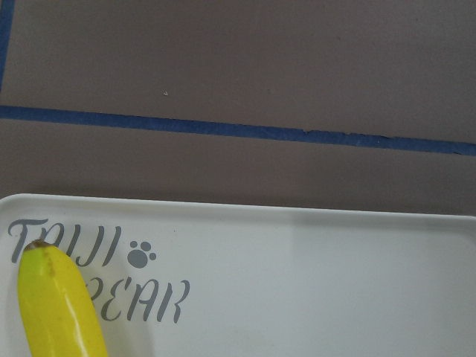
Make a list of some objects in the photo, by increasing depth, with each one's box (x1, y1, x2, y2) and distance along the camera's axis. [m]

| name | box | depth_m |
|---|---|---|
| yellow banana | [17, 240, 107, 357] | 0.207 |
| white tray | [0, 195, 476, 357] | 0.245 |

